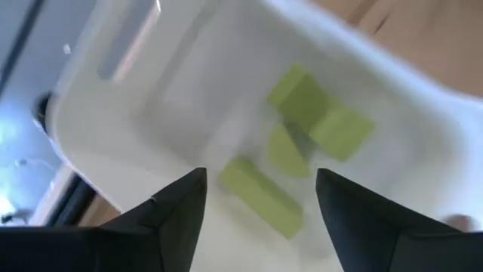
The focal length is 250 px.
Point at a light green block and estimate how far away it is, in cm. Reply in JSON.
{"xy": [242, 178], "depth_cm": 16.1}
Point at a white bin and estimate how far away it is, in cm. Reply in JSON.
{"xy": [170, 78], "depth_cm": 19.0}
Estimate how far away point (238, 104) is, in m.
0.183
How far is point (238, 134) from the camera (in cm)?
18.5
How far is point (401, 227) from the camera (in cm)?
6.0
